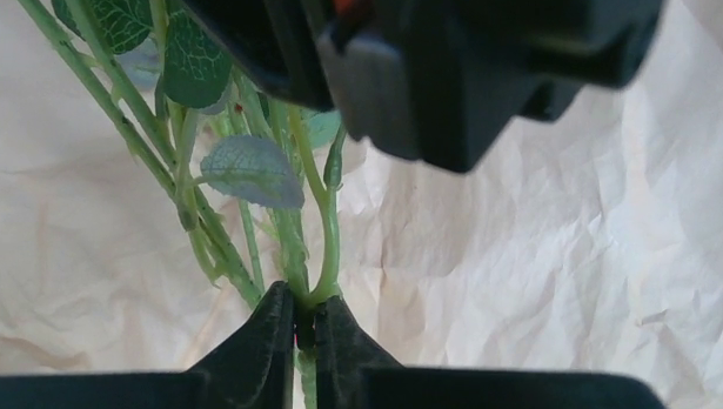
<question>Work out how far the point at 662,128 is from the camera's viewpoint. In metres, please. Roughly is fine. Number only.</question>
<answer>0.26</answer>
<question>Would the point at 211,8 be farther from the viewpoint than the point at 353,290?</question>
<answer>no</answer>
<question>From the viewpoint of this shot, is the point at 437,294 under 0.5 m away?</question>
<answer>yes</answer>
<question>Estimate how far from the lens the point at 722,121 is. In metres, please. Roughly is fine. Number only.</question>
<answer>0.26</answer>
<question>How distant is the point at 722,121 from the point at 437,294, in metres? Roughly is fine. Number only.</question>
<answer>0.16</answer>
